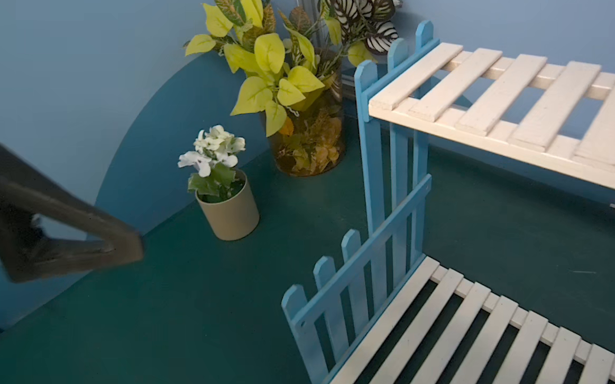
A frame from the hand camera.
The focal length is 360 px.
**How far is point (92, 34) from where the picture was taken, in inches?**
About 20.6 inches

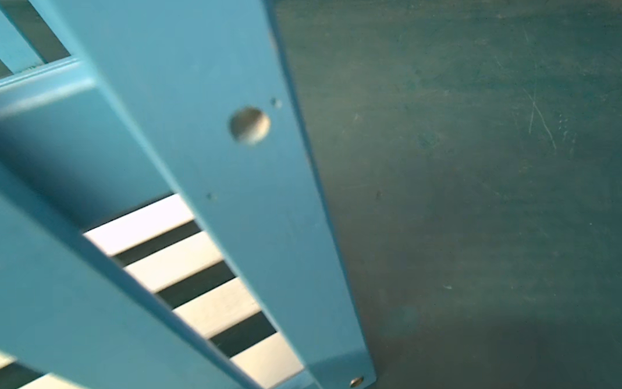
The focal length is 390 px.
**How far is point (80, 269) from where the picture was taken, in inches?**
About 3.1 inches

